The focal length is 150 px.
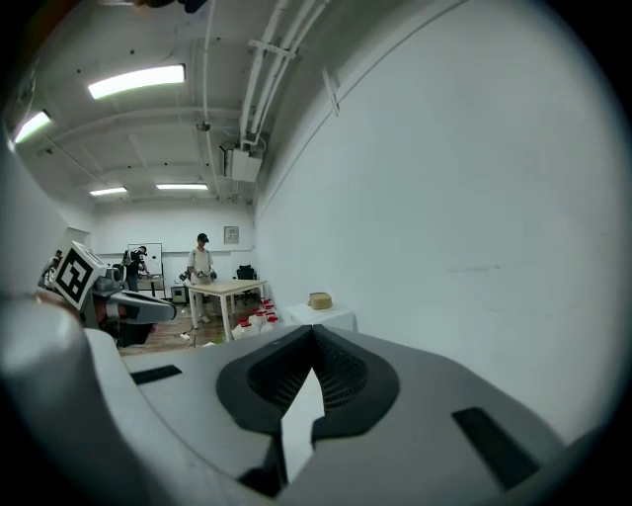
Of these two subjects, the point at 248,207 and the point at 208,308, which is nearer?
the point at 208,308

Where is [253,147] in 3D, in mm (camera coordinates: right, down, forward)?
(-1092, -1783, 2209)

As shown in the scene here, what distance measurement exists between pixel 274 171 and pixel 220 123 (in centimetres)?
133.2

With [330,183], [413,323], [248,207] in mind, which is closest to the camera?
[413,323]

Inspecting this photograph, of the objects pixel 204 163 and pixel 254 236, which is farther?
pixel 254 236

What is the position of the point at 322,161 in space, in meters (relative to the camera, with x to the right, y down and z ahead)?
(0.048, -0.654, 1.016)

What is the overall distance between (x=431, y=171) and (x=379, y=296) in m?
0.543

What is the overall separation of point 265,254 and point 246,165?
5.858 ft

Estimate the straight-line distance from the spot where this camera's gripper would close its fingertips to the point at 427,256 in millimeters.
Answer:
521

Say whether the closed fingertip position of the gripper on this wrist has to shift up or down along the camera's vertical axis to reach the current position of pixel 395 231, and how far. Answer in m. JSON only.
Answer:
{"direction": "up", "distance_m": 0.126}

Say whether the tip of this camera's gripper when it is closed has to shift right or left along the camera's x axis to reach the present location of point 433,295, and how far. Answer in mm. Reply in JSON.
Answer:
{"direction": "right", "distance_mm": 407}

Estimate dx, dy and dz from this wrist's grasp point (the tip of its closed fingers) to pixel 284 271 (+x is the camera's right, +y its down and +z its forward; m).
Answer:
(-0.379, 0.212, 1.723)

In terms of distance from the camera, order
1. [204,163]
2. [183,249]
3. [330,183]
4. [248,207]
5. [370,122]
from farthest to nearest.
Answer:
[248,207] → [183,249] → [204,163] → [330,183] → [370,122]

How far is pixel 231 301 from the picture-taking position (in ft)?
9.716

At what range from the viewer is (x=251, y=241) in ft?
15.983

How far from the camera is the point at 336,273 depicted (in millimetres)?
912

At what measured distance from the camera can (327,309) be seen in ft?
2.458

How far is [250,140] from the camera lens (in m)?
1.813

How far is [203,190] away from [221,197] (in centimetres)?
60.6

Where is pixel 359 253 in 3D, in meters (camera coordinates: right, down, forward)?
(0.221, 0.018, 0.738)

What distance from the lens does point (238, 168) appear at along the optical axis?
8.186 feet

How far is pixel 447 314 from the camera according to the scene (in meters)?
0.374

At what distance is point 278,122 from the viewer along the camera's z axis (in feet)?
6.470

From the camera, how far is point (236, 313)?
2.892 m

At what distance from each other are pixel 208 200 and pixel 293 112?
4.087 meters

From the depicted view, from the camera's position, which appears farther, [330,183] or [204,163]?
[204,163]

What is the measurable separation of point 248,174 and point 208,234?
2680mm
